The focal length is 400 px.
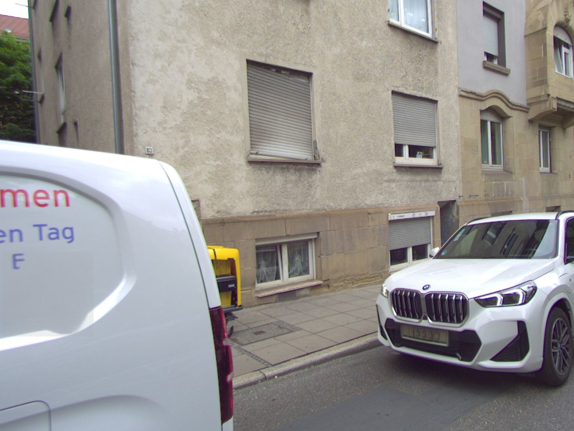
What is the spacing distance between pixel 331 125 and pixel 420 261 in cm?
397

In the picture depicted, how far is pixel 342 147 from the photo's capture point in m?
8.21

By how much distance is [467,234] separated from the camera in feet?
19.4

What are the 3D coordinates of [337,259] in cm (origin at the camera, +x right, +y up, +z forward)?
(105, -85, 800)

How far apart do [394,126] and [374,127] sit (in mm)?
784

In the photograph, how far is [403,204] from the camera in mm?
9254

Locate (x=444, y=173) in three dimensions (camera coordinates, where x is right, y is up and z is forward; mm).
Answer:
(4209, 1055, 10281)

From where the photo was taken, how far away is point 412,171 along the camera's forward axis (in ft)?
31.2

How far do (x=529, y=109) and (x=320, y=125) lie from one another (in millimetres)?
9652

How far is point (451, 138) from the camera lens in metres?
10.5

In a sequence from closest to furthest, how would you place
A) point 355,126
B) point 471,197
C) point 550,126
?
point 355,126 < point 471,197 < point 550,126

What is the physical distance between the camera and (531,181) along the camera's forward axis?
13.2 metres

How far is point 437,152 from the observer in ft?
33.8

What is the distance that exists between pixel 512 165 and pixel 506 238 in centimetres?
845

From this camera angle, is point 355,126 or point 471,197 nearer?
point 355,126

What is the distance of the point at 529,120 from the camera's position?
13.3 meters

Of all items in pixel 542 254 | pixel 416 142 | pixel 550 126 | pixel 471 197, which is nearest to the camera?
pixel 542 254

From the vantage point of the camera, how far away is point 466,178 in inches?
430

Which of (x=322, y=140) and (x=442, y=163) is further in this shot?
(x=442, y=163)

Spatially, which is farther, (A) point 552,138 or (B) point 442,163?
(A) point 552,138

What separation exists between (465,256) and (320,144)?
13.1 ft

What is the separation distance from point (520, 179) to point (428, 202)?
5.23m

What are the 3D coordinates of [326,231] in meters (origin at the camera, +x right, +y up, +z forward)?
(0.83, -0.30, 7.84)
